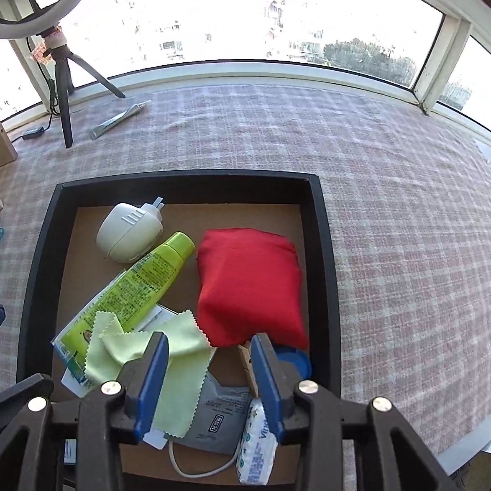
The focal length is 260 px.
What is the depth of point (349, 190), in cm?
30.7
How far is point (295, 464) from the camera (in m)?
0.204
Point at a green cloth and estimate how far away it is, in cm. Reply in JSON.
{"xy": [114, 347], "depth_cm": 19.7}
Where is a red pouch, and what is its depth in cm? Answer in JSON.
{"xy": [249, 269], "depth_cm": 23.1}
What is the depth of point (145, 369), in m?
0.091
